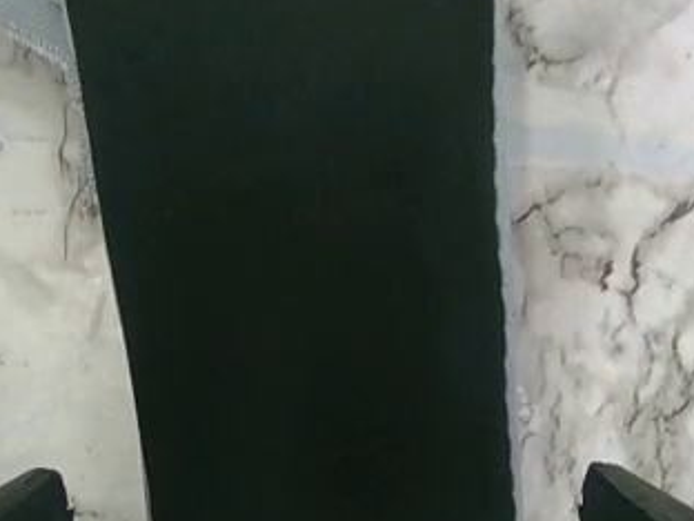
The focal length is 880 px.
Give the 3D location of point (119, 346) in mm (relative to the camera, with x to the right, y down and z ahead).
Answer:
(-53, 20, 204)

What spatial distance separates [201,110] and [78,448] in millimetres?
99

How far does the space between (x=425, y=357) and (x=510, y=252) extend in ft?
0.163

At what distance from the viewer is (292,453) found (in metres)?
0.161

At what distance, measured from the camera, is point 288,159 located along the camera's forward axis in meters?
0.153

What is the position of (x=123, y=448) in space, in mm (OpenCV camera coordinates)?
(-54, 46, 208)

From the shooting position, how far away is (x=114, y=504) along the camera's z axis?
211 millimetres

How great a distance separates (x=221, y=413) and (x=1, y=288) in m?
0.072

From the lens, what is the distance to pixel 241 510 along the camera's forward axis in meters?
0.164

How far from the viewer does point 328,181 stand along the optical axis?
153 mm

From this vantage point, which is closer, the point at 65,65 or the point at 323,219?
the point at 323,219

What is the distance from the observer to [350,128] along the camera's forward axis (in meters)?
0.152

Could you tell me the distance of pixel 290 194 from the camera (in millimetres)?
154

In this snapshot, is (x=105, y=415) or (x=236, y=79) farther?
(x=105, y=415)

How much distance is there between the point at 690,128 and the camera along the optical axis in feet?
0.629

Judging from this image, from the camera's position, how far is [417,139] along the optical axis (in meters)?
0.152

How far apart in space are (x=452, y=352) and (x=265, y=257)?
0.038m

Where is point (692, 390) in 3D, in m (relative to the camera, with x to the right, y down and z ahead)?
(0.082, 0.031, 0.203)

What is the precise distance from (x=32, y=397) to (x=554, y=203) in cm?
12.9

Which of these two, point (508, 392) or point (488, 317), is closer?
point (488, 317)

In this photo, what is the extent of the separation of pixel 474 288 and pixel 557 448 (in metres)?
0.070
